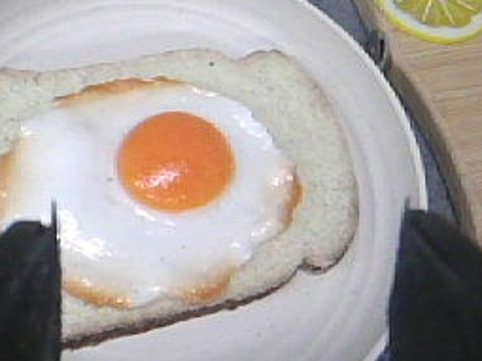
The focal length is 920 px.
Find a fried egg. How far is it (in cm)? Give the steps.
Location: (165, 176)
Opposite edges: (58, 100), (232, 273)
Size in pixels = sqrt((232 - 58)**2 + (273 - 100)**2) = 245 px
Physical size ~ 8.9 cm
Depth = focal length * physical size / size in pixels = 920 * 8.9 / 245 = 33.4 cm
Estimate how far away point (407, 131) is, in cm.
35.3
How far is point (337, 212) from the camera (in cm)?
33.9
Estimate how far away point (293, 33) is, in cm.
38.1
